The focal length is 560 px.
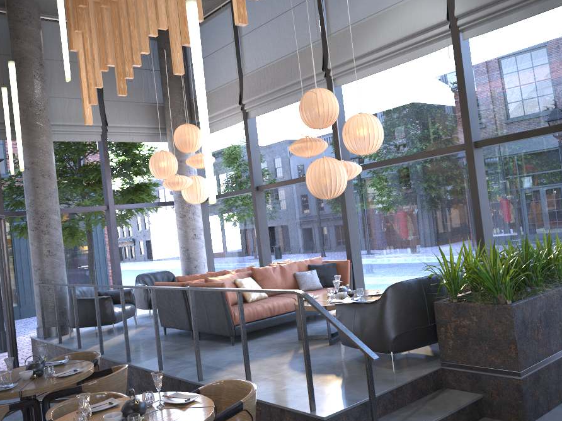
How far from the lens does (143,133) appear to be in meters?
10.6

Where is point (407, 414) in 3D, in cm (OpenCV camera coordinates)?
(95, 152, 417)

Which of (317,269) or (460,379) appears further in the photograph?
(317,269)

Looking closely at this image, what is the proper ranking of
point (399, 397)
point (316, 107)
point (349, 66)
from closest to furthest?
point (399, 397), point (316, 107), point (349, 66)

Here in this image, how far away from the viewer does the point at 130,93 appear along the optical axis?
10.5m

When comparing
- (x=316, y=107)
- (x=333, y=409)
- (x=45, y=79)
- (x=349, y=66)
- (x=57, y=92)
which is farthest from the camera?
(x=57, y=92)

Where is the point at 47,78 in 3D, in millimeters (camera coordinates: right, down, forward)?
(-3980, -2246, 9558)

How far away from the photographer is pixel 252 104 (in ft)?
30.6

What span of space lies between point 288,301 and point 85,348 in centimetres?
279

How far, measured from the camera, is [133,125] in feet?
34.1

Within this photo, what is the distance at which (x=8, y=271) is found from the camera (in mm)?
8891

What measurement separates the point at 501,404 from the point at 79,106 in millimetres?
8323

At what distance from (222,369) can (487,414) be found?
8.03 feet

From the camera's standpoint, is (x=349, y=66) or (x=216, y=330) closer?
(x=216, y=330)

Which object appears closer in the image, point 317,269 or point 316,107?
point 316,107

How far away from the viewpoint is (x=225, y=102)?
9924 millimetres

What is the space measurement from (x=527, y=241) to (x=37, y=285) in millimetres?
7208

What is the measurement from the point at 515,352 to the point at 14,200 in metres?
10.1

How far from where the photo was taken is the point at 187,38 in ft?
18.6

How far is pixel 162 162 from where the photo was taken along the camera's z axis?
9026 mm

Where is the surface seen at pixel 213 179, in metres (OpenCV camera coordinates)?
(-0.33, -0.15, 2.75)

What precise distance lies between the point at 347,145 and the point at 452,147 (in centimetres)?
130

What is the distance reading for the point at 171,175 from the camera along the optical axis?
9.17 m
